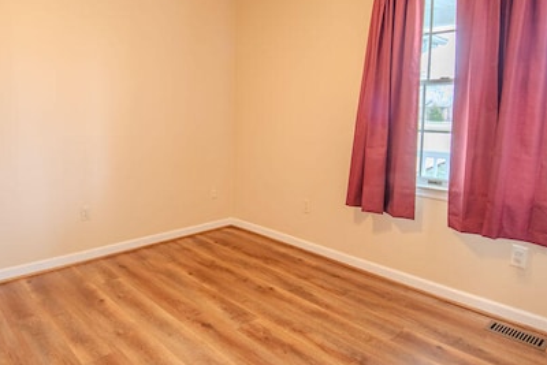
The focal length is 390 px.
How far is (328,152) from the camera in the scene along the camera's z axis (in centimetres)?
332

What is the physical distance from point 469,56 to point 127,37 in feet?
8.60

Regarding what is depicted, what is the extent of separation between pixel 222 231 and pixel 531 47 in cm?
302

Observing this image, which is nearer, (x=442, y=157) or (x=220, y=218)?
(x=442, y=157)

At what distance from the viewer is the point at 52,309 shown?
8.09 feet

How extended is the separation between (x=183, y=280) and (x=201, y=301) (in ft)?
1.13

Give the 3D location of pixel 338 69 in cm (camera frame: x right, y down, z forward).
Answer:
(53, -94, 314)

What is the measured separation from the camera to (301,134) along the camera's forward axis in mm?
3518

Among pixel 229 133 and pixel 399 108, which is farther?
pixel 229 133

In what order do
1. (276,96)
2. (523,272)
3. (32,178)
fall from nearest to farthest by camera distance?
(523,272)
(32,178)
(276,96)

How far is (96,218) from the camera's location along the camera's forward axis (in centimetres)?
326

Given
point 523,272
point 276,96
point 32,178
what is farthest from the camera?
point 276,96

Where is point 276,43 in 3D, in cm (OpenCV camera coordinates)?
(3, -132, 357)

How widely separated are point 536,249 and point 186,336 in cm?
206

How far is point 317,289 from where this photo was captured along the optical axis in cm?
286

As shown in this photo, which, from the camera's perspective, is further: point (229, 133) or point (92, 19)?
point (229, 133)

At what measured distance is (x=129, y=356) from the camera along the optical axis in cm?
205

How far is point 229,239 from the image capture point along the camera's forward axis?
3831mm

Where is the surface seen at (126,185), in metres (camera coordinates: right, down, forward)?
(-1.30, 0.01, 3.41)

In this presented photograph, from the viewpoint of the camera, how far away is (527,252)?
2394mm

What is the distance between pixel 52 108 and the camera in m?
2.88

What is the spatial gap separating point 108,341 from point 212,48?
2771mm

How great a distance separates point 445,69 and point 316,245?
1.77 m
